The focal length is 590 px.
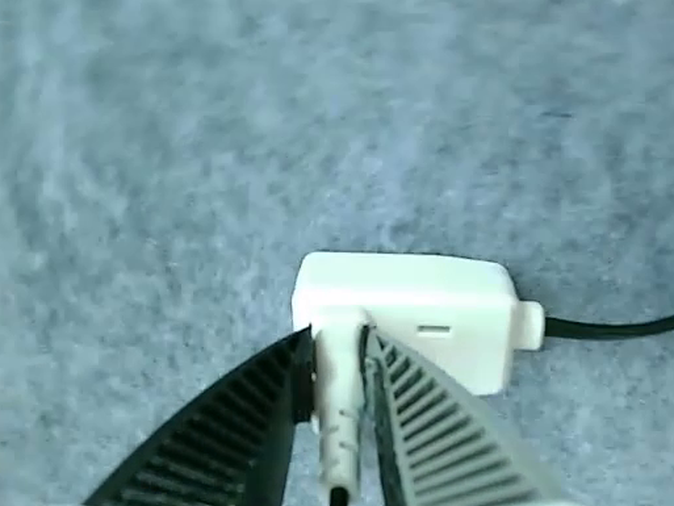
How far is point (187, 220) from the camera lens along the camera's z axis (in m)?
0.20

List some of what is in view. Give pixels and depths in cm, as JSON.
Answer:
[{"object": "white plug", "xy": [340, 408], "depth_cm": 12.6}]

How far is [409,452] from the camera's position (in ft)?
0.31

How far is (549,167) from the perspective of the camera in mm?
193

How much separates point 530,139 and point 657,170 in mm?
43

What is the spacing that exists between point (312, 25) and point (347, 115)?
2.8cm

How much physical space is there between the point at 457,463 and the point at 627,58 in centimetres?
14.7

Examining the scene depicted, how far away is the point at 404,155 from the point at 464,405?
109 mm

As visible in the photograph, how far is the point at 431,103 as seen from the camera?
18.8 cm

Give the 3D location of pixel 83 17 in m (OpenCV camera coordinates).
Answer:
(-0.077, -0.071, 0.184)

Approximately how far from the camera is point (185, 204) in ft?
0.66

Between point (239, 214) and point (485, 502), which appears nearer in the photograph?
point (485, 502)

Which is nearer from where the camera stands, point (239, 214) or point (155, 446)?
point (155, 446)

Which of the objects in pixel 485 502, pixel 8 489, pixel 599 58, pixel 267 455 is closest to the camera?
pixel 485 502

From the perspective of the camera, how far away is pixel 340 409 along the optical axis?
126mm

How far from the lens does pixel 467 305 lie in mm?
166

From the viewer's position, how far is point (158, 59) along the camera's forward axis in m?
0.19

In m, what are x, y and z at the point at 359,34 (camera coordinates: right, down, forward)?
(0.007, -0.067, 0.183)
